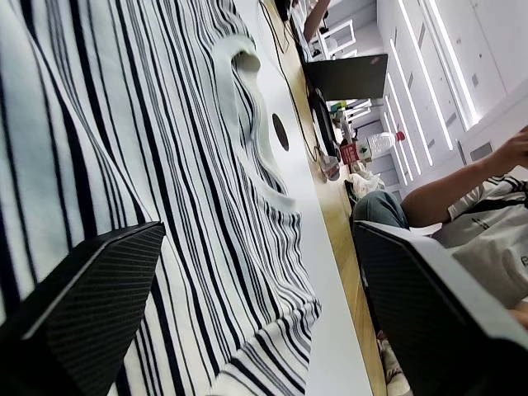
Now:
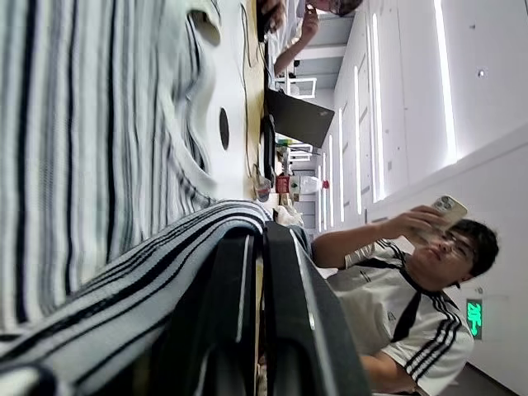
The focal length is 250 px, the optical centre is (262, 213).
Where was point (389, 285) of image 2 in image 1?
[515, 225]
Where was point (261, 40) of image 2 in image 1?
[285, 19]
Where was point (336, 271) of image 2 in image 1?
[440, 226]
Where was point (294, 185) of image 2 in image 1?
[363, 149]
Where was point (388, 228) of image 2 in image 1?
[496, 164]
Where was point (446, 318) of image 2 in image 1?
out of view
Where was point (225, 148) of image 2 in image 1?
[287, 149]
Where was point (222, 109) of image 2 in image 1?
[273, 115]
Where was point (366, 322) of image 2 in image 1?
[495, 274]
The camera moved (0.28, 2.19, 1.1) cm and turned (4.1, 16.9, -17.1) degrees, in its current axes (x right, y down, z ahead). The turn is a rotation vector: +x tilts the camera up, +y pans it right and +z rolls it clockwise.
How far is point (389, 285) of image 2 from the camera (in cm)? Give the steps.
In image 1: (515, 225)
Lens distortion: small
Corrected for the turn = (515, 225) rotated by (-4.1, -16.9, 17.1) degrees = (387, 289)
Parallax in y = 289 − 285 = 4 px, too small to triangulate
Depth ≈ 86.6 cm
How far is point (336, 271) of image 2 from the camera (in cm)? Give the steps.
In image 1: (440, 226)
Lens distortion: small
Corrected for the turn = (440, 226) rotated by (-4.1, -16.9, 17.1) degrees = (336, 276)
Parallax in y = 276 − 271 = 5 px, too small to triangulate
Depth ≈ 97.0 cm
